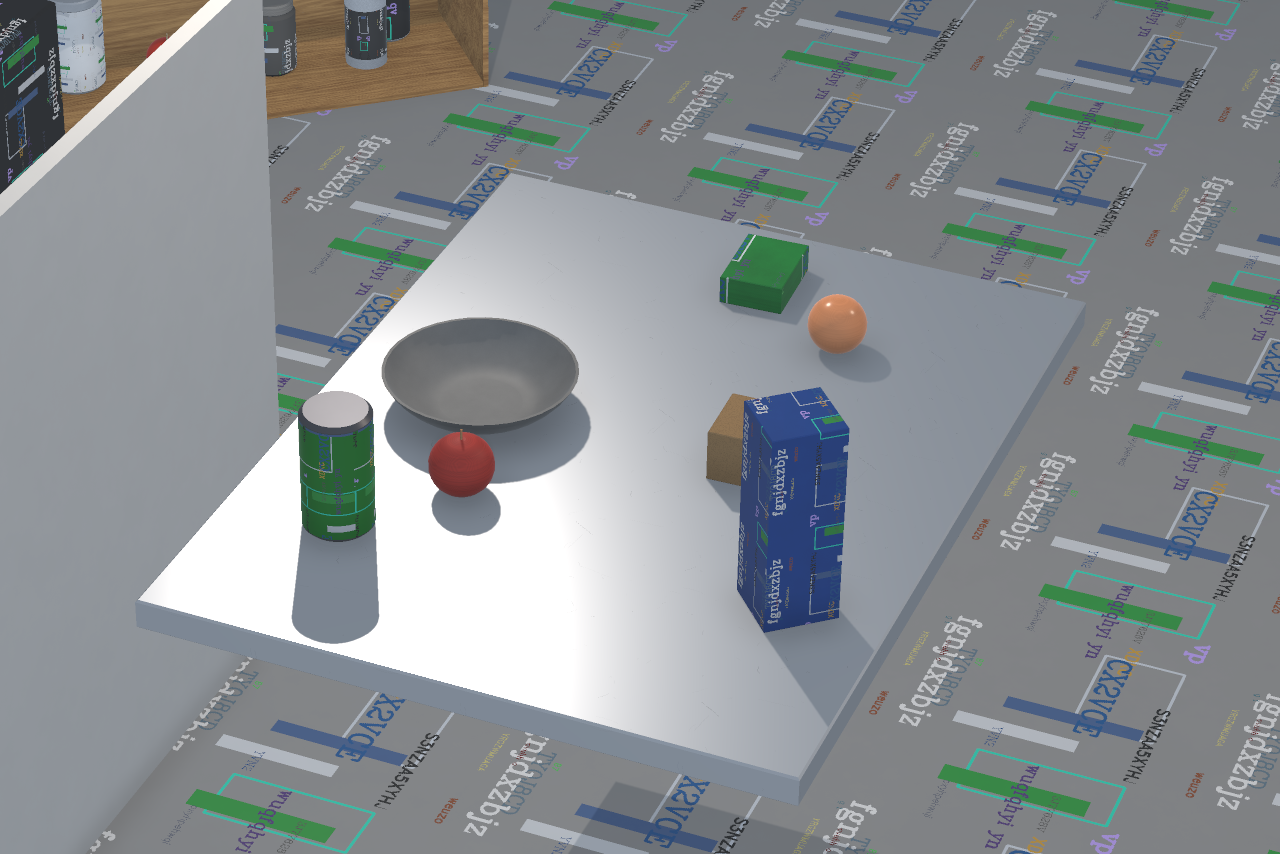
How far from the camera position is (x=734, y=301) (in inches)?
151.47

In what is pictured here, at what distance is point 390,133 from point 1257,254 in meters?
1.182

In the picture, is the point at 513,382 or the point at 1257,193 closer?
the point at 513,382

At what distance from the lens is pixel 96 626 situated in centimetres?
404.5

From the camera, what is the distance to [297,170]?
532.4 centimetres

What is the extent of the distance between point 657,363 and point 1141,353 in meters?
1.368

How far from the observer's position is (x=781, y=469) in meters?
3.320

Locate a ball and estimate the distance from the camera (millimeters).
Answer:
[837,324], 3744 millimeters

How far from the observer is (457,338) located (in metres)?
3.745

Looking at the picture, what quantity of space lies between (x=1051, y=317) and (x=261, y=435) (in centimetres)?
95.3

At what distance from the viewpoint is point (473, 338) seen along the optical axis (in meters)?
3.747

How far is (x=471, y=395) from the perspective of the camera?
145.79 inches

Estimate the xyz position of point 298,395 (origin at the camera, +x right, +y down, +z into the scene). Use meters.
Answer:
(-0.419, -0.039, 4.872)

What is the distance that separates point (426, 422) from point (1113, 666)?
1.126 meters

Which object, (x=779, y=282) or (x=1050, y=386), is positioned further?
(x=1050, y=386)

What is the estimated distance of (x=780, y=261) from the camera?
12.672ft

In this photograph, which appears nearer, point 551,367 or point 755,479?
point 755,479

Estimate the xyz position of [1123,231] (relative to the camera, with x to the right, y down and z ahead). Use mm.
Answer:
(637, -258, 5230)
